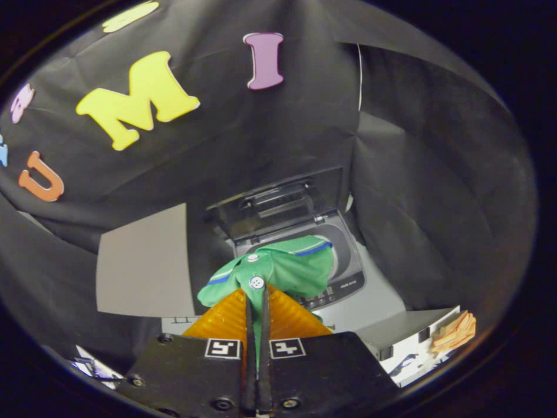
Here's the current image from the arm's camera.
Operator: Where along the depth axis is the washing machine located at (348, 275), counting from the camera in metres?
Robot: 0.520
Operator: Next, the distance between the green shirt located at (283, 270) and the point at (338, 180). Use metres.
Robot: 0.446
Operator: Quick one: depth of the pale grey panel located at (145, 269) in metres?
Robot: 0.353
